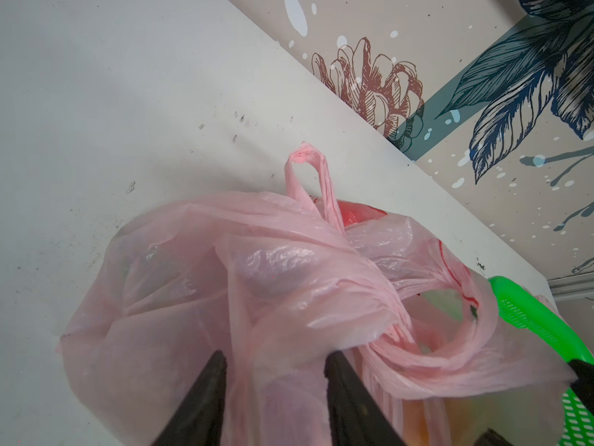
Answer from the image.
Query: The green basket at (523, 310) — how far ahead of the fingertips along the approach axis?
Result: 7.0 inches
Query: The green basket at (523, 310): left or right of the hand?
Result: Right
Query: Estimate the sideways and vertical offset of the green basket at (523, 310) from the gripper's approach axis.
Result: 12.9 inches to the right, 6.3 inches down
